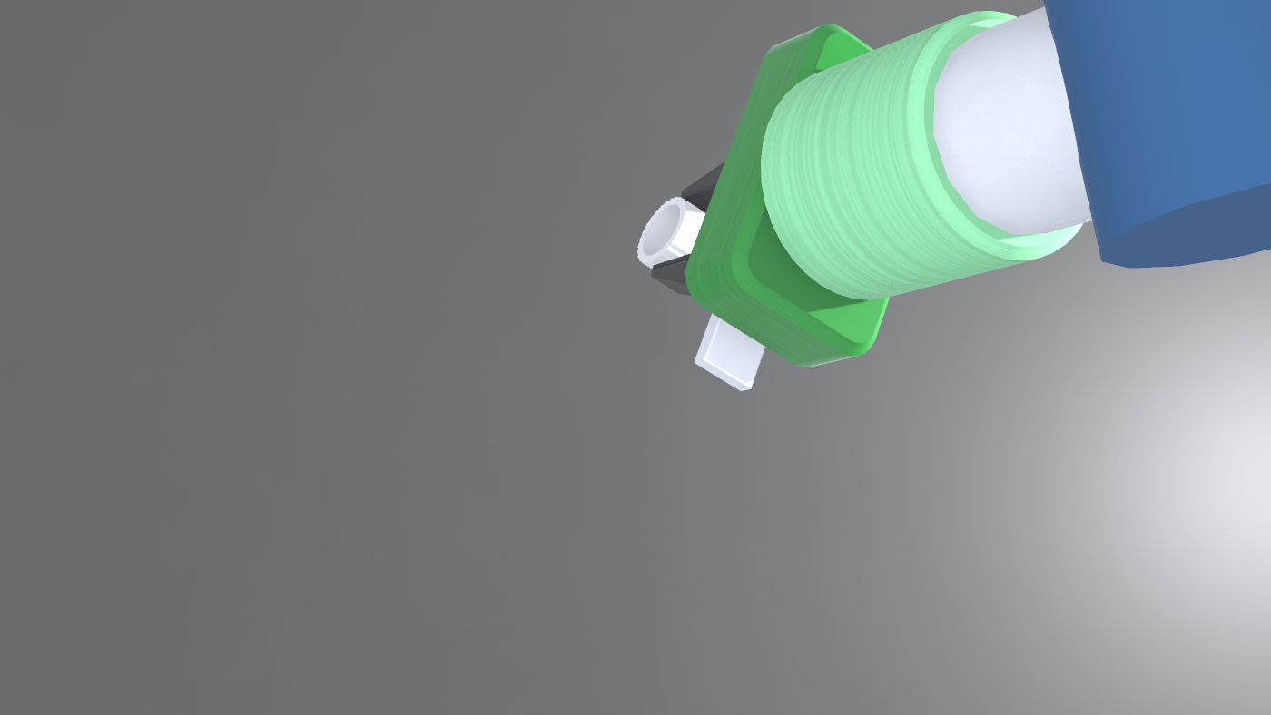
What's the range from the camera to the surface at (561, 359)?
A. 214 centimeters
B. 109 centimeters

B.

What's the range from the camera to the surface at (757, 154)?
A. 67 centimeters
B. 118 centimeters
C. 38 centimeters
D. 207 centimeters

A.

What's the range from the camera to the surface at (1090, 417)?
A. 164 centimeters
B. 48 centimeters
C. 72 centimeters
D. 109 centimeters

D.

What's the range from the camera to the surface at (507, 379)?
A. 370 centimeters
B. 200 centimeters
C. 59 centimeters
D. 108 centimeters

D.

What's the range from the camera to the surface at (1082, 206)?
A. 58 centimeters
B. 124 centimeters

A.

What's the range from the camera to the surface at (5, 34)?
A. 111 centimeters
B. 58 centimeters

A.

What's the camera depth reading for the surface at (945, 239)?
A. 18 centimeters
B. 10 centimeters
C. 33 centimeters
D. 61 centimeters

D.

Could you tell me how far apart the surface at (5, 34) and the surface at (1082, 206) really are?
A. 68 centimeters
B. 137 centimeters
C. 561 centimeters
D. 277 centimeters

A.

